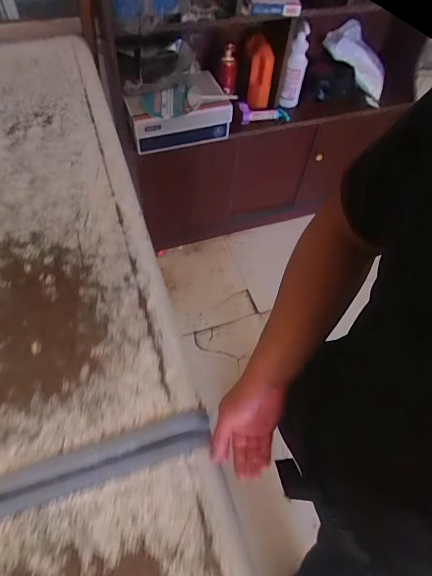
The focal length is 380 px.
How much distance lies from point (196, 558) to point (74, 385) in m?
0.28

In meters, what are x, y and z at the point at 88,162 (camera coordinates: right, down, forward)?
(-0.264, -0.259, 0.786)

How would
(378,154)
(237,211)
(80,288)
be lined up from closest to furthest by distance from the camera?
(378,154) < (80,288) < (237,211)

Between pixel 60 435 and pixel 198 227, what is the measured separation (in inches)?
49.46

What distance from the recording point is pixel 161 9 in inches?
37.41

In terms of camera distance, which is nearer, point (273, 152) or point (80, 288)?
point (80, 288)

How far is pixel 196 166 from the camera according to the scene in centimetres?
137.9

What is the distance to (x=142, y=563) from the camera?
1.546 ft

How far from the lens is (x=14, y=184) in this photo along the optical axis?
0.75 m

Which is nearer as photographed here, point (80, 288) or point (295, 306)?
point (295, 306)

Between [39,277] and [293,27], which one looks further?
[293,27]

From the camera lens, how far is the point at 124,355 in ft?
1.88

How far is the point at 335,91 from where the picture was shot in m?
1.44

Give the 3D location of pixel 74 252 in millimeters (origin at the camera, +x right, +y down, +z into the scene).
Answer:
(-246, -62, 664)

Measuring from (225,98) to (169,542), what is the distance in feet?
3.95

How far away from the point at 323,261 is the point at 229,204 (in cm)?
115.7

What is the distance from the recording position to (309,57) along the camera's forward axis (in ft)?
4.44

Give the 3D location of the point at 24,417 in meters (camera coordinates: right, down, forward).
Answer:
(-0.264, 0.178, 0.524)

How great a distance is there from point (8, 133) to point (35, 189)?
0.655 feet

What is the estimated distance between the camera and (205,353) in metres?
1.49

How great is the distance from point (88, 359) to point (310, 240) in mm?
365

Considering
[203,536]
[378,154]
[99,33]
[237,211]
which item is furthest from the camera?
[237,211]

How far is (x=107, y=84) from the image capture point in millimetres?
1122
